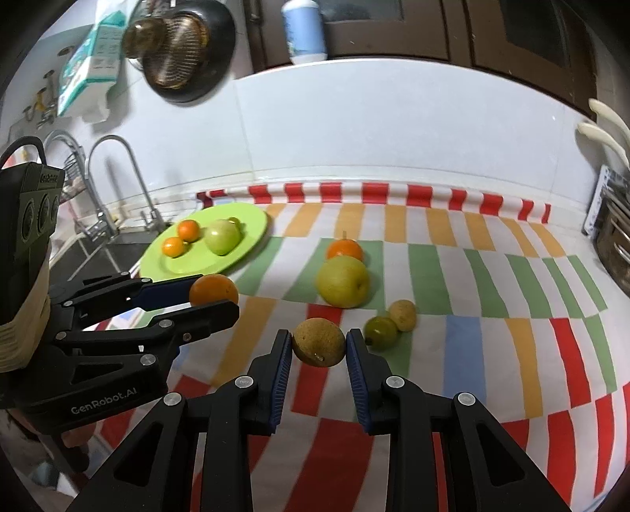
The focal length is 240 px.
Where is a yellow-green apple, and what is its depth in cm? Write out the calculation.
Pixel: (343, 282)
Opposite edges: (315, 282), (369, 282)
Span in the image = 369 - 315 = 54 px
Real span ≈ 5.0 cm
Depth = focal length · real span / span in the image = 240 · 5.0 / 54 = 22.2 cm
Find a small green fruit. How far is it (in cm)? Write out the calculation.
Pixel: (381, 332)
Opposite edges: (377, 315), (385, 350)
Span in the image = √((385 - 377)² + (350 - 315)²) = 36 px
Real span ≈ 2.9 cm
Depth = focal length · real span / span in the image = 240 · 2.9 / 36 = 19.3 cm
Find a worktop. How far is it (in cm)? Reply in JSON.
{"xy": [492, 347], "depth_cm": 17.2}
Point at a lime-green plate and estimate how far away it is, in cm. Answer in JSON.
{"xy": [252, 225], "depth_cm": 35.3}
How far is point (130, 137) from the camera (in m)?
0.40
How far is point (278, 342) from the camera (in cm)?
10.7
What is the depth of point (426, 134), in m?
0.31
